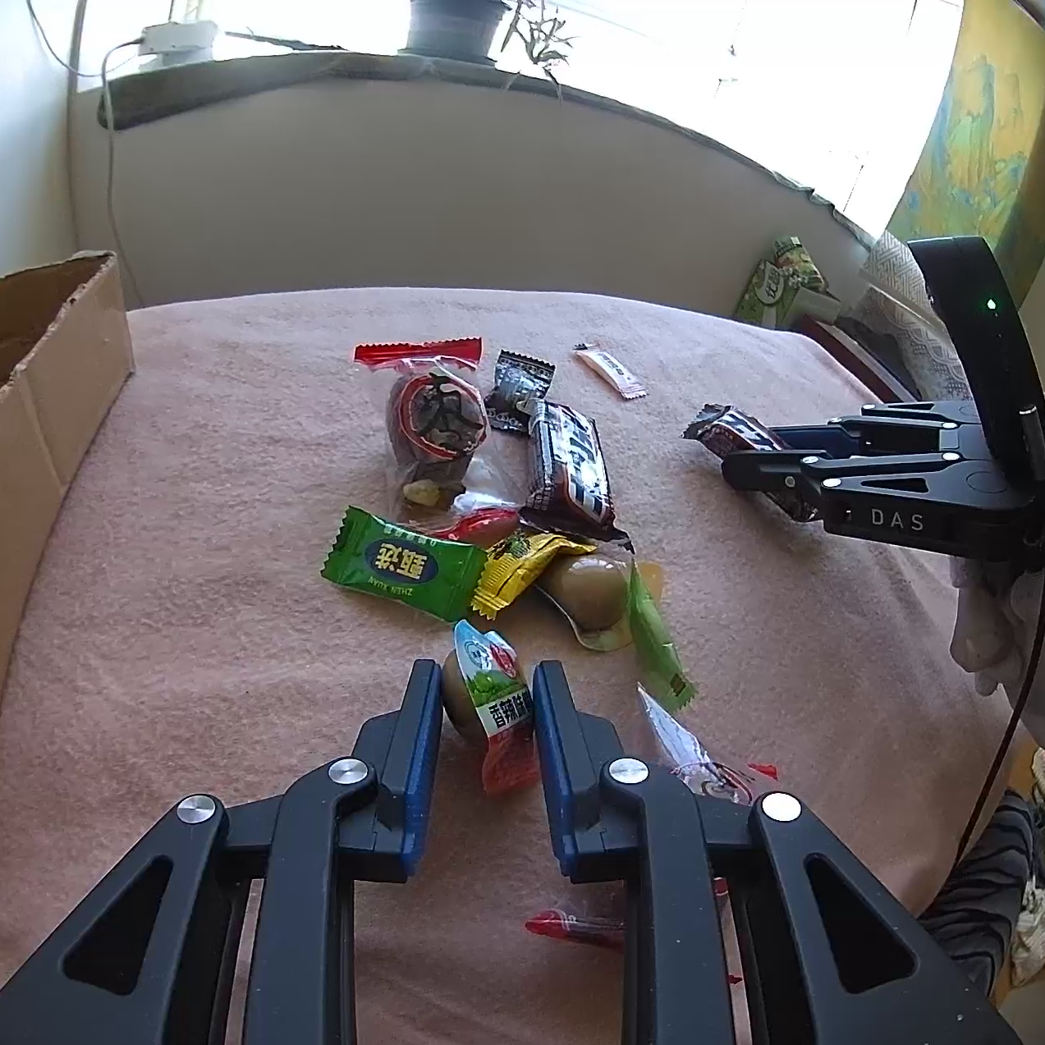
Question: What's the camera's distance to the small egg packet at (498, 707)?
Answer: 4.1 in

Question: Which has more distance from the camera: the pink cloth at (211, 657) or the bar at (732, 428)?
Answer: the bar

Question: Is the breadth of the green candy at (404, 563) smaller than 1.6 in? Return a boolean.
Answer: true

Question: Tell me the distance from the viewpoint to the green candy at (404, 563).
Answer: 5.8 in

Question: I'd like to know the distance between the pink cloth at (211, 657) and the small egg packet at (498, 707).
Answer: 3.2 in

